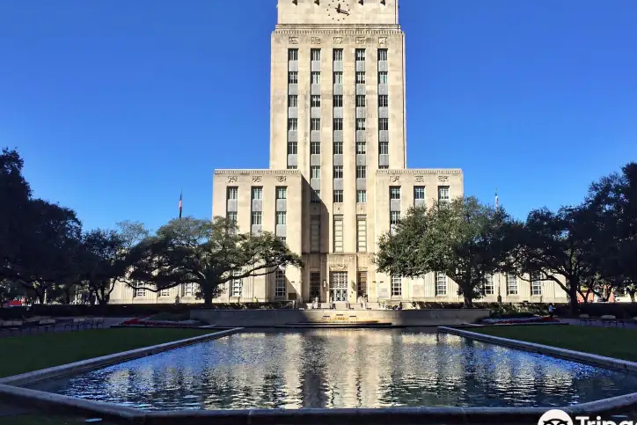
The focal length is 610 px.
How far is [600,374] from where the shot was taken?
15500 mm

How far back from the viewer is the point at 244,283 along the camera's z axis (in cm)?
7873

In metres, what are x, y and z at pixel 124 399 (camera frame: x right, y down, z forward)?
(-3.88, 3.73, 12.42)

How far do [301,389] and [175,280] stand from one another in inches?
1932

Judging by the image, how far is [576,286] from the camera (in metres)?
54.7

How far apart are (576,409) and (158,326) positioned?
33.8m

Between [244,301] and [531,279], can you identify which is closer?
[531,279]

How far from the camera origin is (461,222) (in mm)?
54451

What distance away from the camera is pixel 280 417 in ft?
31.6

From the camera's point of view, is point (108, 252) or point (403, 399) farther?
point (108, 252)

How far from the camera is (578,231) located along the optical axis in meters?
50.5

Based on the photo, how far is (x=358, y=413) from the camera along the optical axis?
375 inches

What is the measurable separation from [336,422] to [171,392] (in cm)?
487

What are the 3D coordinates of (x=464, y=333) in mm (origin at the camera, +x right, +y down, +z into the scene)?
(7563, 6266, 31364)

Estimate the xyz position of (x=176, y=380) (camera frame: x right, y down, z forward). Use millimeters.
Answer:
(-3429, 4063, 14963)

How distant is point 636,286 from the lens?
1960 inches

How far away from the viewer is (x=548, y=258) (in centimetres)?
5337

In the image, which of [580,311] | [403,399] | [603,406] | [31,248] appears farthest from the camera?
[580,311]

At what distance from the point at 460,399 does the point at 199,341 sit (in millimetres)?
19006

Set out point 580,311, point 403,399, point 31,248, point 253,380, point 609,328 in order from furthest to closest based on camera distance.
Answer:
point 580,311
point 31,248
point 609,328
point 253,380
point 403,399

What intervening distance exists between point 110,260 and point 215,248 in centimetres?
996

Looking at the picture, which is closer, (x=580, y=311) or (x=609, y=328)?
(x=609, y=328)

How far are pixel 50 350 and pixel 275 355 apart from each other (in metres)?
7.85
